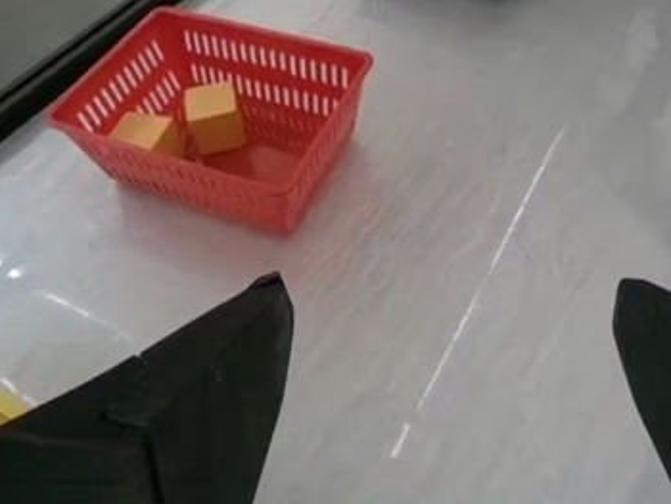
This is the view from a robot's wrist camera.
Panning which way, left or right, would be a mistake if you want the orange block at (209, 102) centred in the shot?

right

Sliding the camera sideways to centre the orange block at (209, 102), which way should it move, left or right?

left

